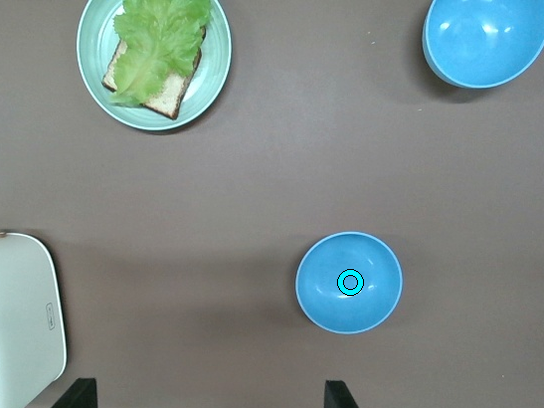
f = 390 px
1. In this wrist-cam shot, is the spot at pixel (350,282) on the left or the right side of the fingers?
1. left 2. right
2
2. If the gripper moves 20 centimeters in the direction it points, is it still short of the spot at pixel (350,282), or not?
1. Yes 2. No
1
